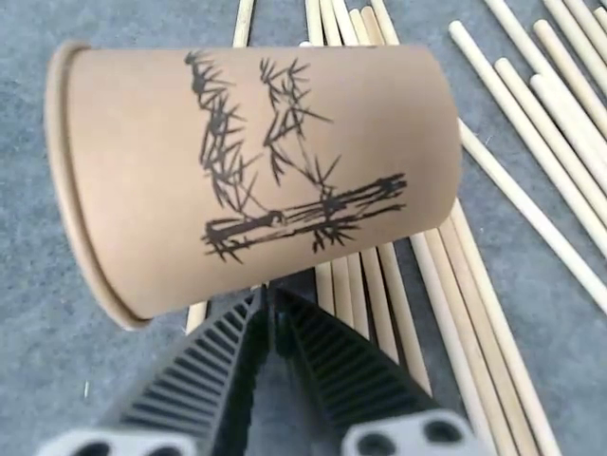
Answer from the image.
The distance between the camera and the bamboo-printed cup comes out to seventy-six millimetres.
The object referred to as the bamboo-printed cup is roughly eighty-one millimetres long.
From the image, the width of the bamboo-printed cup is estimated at forty-eight millimetres.
